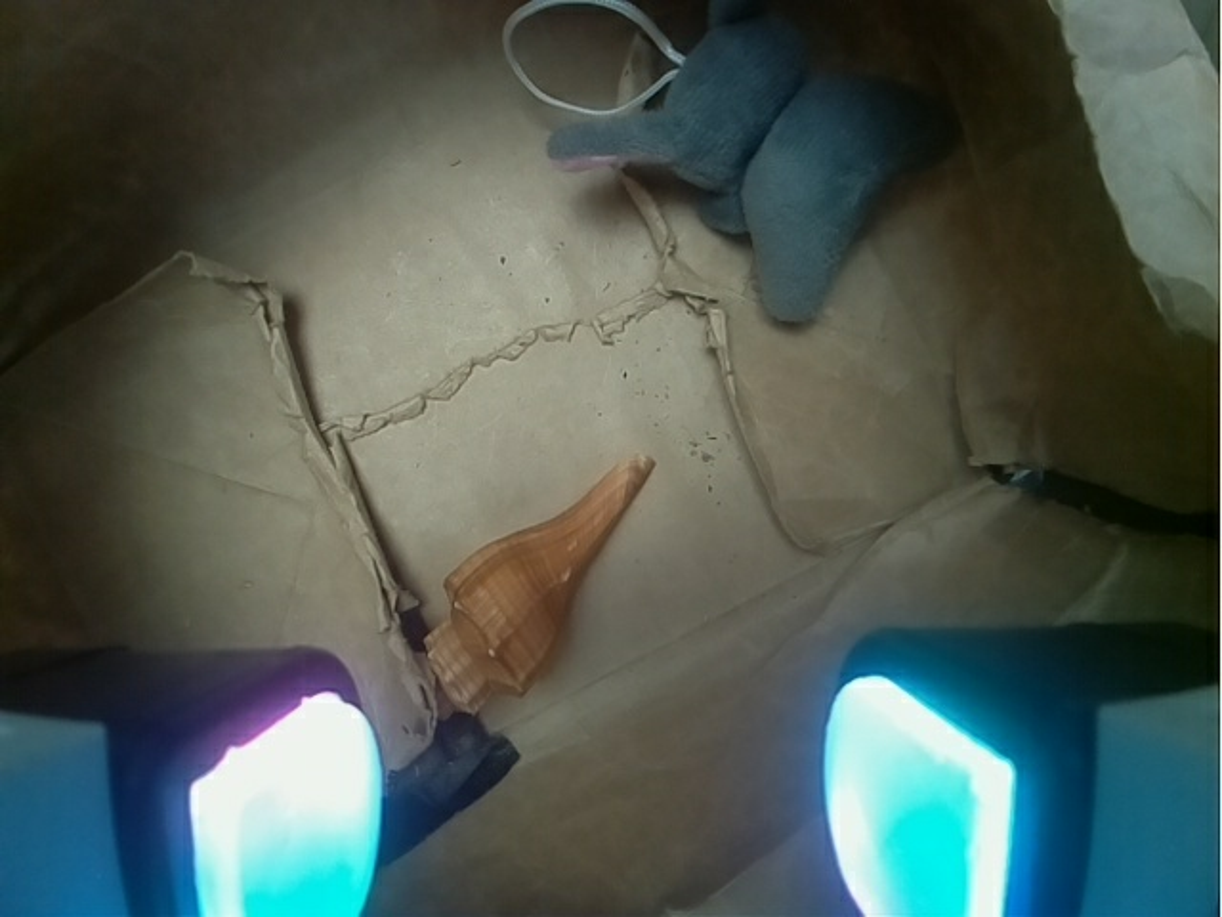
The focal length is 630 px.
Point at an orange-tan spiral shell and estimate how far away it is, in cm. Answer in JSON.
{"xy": [531, 587], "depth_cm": 16.4}
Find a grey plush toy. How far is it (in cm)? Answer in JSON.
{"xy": [783, 136], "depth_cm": 13.7}
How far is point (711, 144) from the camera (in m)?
0.141
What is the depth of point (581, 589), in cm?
17.7
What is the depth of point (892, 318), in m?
0.176
